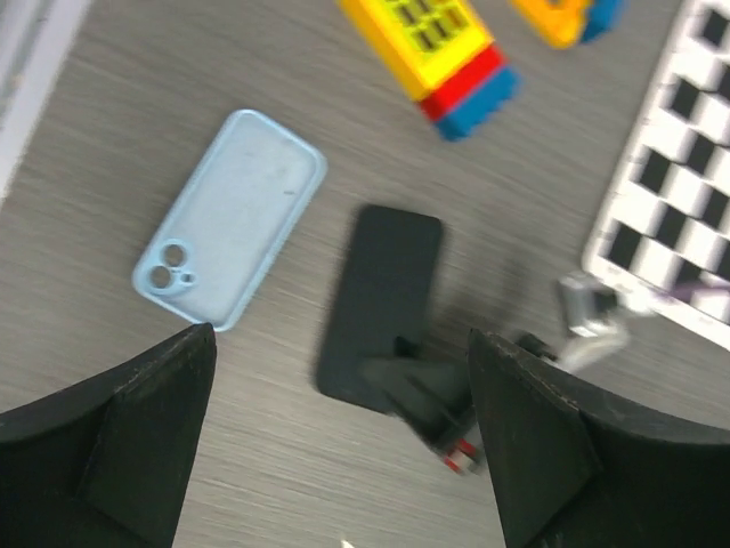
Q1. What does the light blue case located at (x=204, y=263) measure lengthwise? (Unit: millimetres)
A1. 155 millimetres.

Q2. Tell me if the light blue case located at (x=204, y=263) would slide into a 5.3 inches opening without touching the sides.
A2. Yes.

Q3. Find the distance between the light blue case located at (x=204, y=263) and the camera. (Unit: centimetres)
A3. 36 centimetres.

